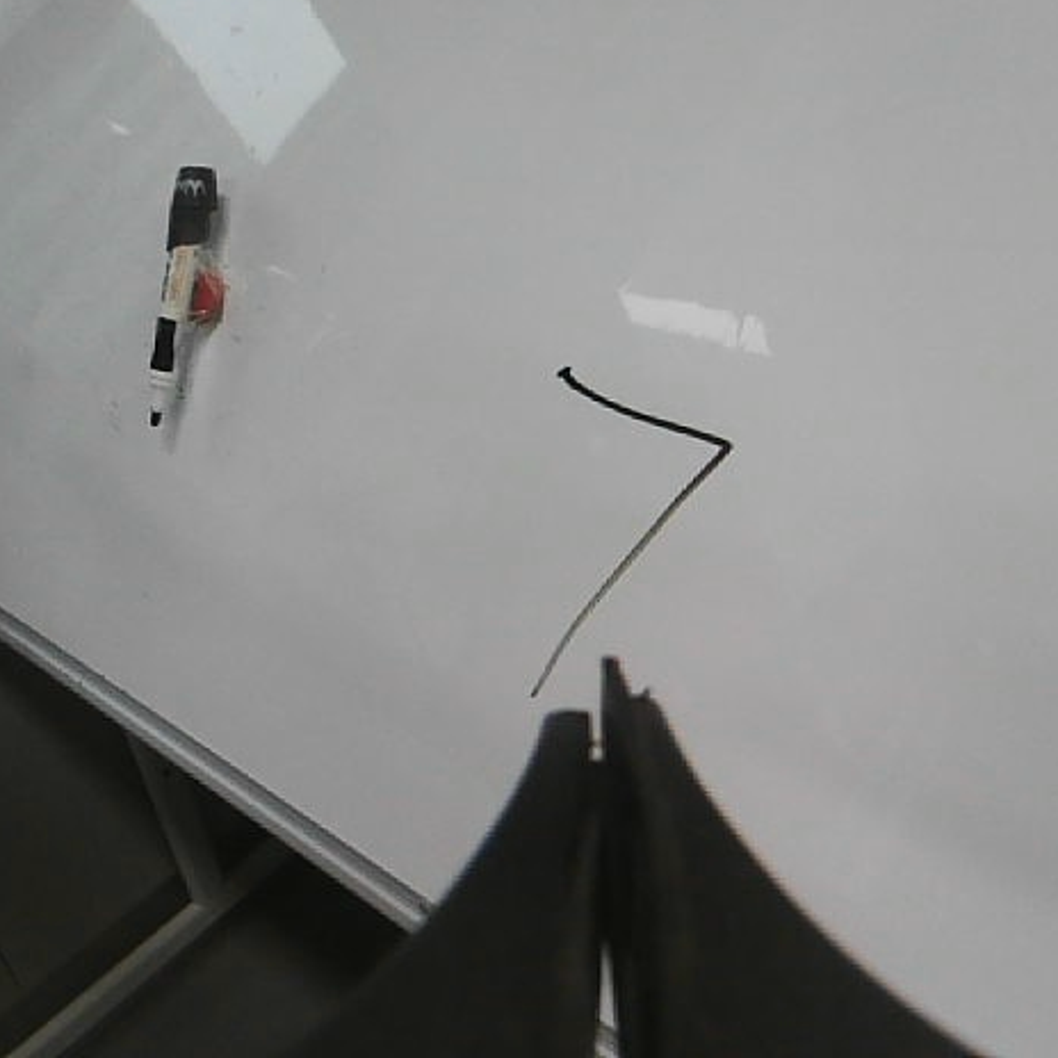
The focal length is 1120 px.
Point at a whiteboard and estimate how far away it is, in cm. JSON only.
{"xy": [963, 238], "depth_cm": 39.3}
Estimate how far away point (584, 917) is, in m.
0.078
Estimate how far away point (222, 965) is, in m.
1.305
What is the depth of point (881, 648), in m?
0.402
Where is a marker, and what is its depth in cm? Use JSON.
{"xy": [192, 204], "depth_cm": 60.3}
